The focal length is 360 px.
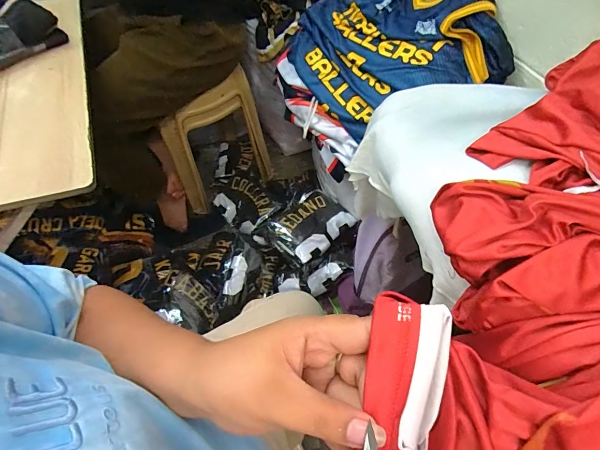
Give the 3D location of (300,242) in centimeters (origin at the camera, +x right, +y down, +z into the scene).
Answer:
(0.2, 4.9, 101.8)

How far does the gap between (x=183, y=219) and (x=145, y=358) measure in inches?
40.03

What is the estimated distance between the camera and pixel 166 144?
1.089m

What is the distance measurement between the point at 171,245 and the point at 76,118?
574 mm

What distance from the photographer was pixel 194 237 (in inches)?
49.59

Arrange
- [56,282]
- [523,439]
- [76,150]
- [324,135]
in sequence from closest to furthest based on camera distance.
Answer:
1. [523,439]
2. [56,282]
3. [76,150]
4. [324,135]

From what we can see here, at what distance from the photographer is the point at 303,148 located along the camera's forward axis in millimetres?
1427

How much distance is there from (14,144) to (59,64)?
18.6 cm

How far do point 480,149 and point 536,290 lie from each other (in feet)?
0.582

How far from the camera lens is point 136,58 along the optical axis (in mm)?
832

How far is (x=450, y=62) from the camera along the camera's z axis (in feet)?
2.474

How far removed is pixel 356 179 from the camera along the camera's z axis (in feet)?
2.129

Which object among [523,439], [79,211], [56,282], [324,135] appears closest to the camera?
[523,439]

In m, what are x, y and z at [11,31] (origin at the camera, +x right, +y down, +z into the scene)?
(-0.557, -0.372, 0.712)

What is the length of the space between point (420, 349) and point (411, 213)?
0.754 feet

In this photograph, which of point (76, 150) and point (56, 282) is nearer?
point (56, 282)

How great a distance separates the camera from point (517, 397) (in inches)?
9.88

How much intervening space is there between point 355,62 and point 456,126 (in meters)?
0.469

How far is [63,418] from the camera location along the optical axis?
0.191 meters

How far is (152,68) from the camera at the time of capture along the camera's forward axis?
838mm

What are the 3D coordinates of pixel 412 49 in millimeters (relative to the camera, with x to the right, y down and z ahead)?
(239, -372, 762)

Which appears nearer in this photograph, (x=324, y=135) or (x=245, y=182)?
(x=324, y=135)

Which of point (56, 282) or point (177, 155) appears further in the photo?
point (177, 155)
